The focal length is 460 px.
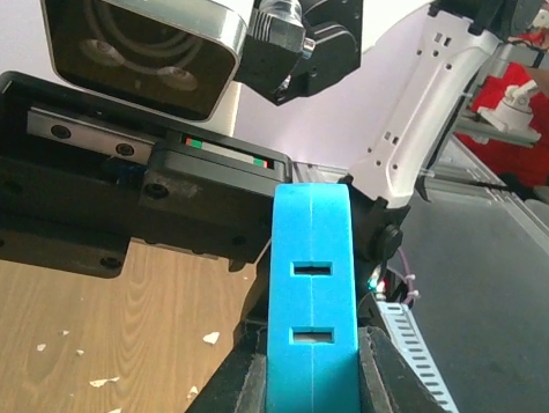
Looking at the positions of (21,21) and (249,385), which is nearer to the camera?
(249,385)

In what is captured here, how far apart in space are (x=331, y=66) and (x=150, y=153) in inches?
5.19

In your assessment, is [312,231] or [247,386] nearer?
[247,386]

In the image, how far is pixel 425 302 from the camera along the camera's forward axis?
1.962 feet

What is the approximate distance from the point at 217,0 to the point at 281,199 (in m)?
0.046

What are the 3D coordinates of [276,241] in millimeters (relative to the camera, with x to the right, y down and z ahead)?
(1, 7, 91)

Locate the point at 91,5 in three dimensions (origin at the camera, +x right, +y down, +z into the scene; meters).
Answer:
(-0.037, -0.041, 0.095)

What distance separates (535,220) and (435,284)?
1.371ft

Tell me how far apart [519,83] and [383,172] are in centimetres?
125.4

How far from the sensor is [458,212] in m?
0.851

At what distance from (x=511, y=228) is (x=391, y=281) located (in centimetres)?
40.1

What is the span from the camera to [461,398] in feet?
1.563

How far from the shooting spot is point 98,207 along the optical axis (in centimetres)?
16.4

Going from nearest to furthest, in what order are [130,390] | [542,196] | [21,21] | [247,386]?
[247,386] < [130,390] < [21,21] < [542,196]

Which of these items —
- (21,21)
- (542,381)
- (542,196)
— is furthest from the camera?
(542,196)

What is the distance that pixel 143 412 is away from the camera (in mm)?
385

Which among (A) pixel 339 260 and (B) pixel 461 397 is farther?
(B) pixel 461 397

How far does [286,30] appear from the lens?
0.372 ft

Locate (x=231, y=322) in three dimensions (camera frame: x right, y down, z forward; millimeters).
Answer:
(-44, 122, 488)

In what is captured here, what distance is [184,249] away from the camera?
0.185 meters

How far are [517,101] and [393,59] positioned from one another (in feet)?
2.886

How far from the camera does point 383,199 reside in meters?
0.460

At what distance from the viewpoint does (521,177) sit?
1.520 m
